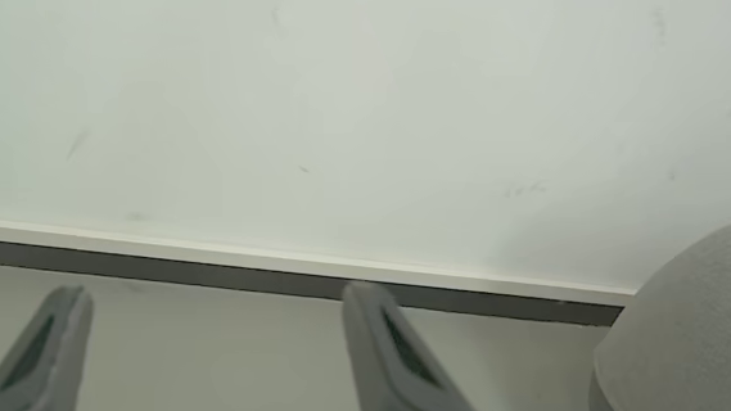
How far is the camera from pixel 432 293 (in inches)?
37.03

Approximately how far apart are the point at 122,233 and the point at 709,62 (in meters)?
0.73

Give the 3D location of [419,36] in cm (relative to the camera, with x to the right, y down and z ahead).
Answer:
(5.6, -18.4, 73.9)

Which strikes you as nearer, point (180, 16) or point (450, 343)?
point (180, 16)

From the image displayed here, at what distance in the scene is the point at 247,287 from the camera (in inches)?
33.85

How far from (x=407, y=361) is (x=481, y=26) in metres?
0.70

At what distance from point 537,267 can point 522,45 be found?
0.34 metres

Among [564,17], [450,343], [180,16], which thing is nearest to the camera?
[180,16]

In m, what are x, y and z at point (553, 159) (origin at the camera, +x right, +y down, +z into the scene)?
(0.228, -0.055, 0.872)

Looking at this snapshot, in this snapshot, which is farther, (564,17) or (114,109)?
(564,17)

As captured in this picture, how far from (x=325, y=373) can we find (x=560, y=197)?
387 mm

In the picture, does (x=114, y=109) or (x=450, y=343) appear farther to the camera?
(x=450, y=343)

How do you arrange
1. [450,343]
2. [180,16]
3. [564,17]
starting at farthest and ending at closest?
[450,343], [564,17], [180,16]

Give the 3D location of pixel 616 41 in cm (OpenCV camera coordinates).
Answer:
(27.3, -18.1, 80.3)

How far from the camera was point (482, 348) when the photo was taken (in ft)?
3.02

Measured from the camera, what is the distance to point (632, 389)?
701 mm

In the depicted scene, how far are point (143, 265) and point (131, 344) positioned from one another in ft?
0.42

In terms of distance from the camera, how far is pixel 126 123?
69.9 cm

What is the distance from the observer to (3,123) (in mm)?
658

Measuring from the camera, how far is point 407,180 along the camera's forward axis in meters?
0.84

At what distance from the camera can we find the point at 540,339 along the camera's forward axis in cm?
98.3

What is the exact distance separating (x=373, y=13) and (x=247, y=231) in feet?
1.00

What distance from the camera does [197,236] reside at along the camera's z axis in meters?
0.80
